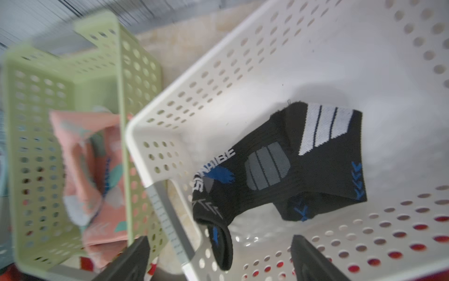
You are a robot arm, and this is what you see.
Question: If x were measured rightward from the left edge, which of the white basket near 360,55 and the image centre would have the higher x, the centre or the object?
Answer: the object

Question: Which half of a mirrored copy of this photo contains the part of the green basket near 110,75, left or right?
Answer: right

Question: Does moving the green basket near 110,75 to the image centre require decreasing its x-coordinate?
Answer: no

